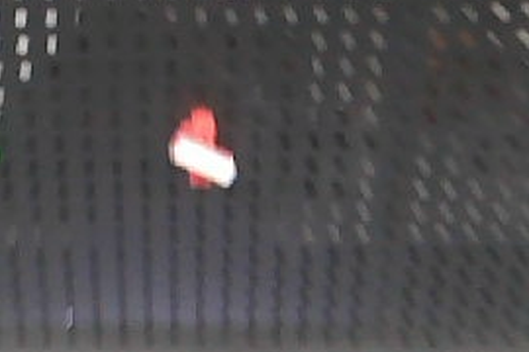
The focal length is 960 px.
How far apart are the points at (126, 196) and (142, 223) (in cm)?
2.1
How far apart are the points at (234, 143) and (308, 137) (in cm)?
4.2
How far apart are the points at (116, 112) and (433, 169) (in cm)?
18.6
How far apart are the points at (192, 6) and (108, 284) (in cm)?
19.5
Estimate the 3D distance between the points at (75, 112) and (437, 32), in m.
0.203
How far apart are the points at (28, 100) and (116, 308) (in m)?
0.156
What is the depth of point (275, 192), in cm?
56.3
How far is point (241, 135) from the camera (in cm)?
54.8
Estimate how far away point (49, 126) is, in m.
0.542
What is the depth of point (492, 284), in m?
0.596
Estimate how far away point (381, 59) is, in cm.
52.5
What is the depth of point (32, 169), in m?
0.556
